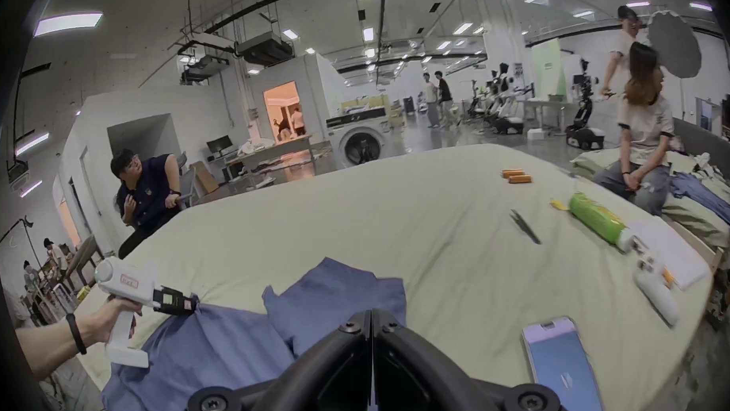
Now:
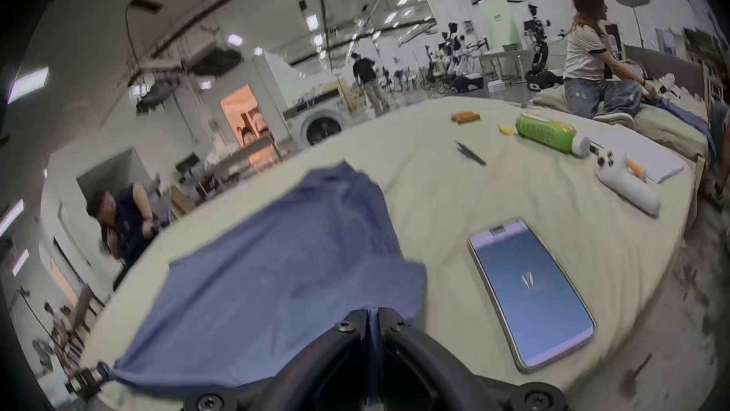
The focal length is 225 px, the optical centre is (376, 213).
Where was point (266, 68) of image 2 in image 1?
[315, 69]
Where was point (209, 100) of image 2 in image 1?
[253, 88]
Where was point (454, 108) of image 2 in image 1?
[505, 163]
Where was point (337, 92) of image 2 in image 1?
[383, 112]
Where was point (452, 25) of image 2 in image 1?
[503, 66]
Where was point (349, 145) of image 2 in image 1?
[395, 178]
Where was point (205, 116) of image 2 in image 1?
[246, 102]
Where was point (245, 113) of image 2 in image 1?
[285, 108]
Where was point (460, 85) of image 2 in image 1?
[500, 127]
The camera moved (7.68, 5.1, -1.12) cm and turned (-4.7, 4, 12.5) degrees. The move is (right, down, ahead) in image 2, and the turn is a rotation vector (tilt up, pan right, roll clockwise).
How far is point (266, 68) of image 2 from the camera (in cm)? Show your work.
Match in image 1: (315, 69)
Lens distortion: too large to triangulate
Estimated depth ≈ 530.2 cm
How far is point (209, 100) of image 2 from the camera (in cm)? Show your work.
Match in image 1: (253, 88)
Lens distortion: too large to triangulate
Estimated depth ≈ 523.7 cm
